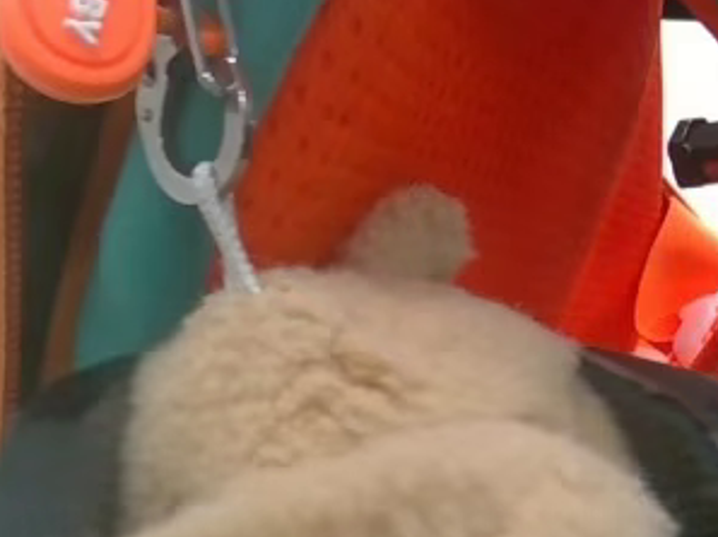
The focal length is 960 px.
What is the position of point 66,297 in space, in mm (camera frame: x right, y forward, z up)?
(-28, 89, -3)

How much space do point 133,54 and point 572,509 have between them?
0.047 metres

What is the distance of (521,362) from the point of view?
0.260ft

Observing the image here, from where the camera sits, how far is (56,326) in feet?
0.293

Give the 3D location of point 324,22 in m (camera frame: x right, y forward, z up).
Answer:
(-0.003, 0.089, 0.023)

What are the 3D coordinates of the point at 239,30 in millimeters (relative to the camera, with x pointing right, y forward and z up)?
(-11, 89, 22)

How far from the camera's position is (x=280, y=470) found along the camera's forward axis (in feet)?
0.205

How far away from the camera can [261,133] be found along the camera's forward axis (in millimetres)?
90

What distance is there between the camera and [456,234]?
0.104m

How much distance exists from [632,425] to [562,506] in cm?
1.4

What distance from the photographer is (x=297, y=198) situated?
3.63 inches

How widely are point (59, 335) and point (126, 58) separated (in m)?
0.030

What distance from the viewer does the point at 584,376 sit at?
8.0 cm

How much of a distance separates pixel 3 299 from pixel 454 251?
0.153 feet

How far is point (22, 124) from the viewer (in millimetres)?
80

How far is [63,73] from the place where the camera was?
0.072 meters
